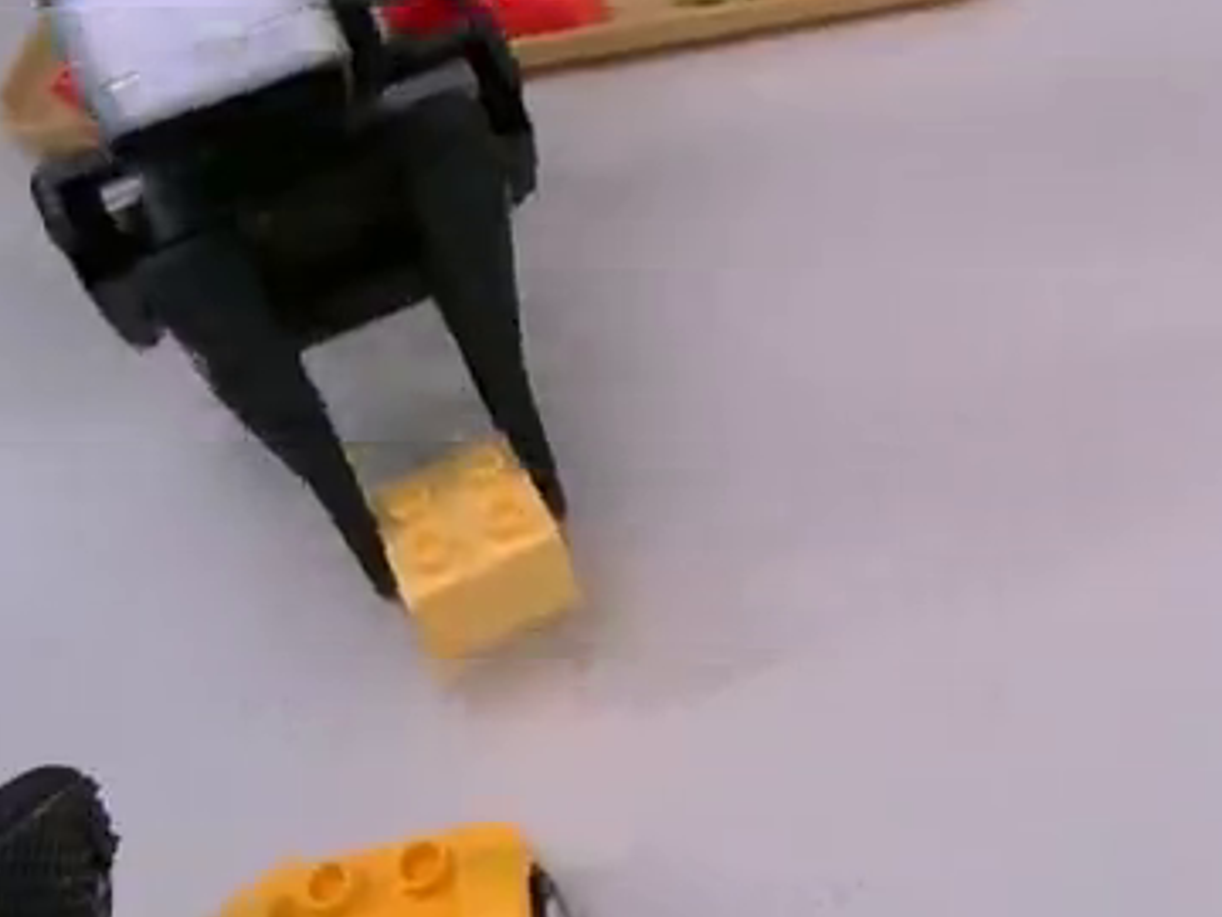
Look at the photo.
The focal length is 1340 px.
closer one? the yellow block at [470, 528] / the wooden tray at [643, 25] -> yellow block
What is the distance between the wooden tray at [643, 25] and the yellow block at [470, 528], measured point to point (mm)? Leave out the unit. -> 257
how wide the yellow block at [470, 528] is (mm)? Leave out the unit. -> 32
